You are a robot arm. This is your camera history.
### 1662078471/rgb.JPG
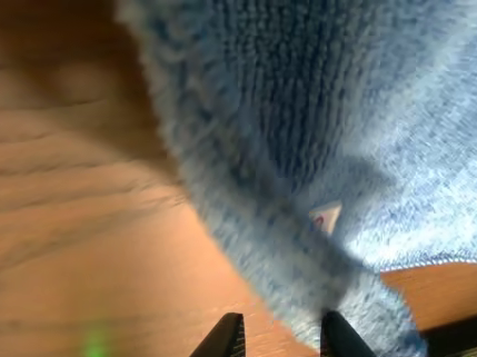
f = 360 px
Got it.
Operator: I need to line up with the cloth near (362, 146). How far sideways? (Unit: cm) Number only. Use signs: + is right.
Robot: 2.3
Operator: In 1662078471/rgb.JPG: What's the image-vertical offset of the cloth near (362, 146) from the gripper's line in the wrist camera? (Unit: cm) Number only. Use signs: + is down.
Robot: -4.4
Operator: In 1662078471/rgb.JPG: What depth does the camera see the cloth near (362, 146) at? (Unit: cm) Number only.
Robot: 9.3
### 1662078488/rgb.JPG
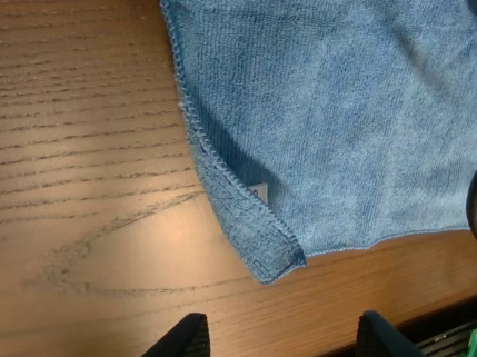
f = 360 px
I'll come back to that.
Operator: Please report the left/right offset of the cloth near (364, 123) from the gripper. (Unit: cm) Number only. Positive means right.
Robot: 5.2
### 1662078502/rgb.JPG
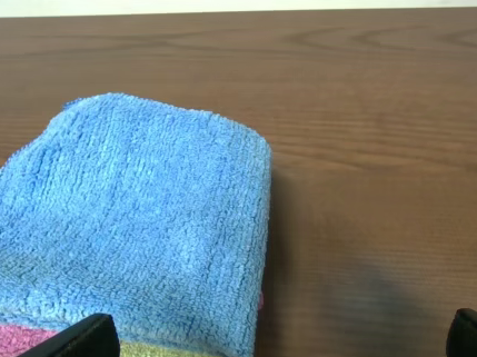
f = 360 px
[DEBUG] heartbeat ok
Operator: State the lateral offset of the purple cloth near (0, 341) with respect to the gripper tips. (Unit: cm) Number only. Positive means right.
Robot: -12.5
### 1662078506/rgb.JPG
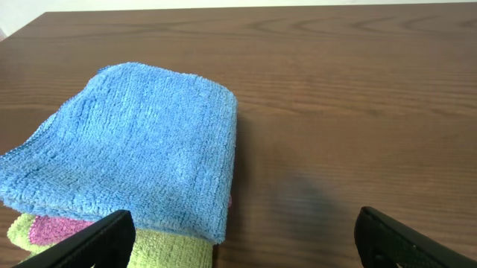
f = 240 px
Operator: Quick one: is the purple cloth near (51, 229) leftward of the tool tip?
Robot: Yes
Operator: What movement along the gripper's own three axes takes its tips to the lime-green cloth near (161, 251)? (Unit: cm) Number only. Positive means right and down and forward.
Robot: -5.9, 8.8, 5.4
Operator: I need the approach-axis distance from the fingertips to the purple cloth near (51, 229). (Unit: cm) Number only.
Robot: 4.6
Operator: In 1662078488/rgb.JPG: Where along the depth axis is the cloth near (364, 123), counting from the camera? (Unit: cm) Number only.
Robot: 21.2
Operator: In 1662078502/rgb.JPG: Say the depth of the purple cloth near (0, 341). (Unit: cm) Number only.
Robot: 16.3
